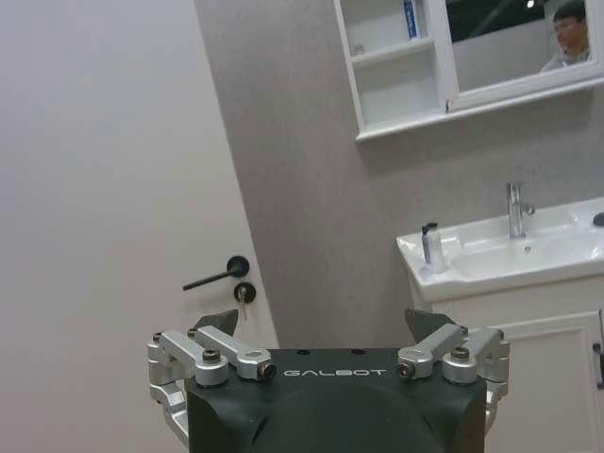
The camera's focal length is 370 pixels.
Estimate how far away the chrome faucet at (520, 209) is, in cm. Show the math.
Real size ≈ 17.7 cm
Endpoints: (518, 183), (523, 237)
Size in the image = √((523 − 518)² + (237 − 183)²) = 54 px
Depth = focal length × real size ÷ size in the image = 370 × 17.7 ÷ 54 = 121.3 cm
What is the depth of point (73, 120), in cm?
78.4
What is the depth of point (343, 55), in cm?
113.0
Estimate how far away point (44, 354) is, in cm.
85.3
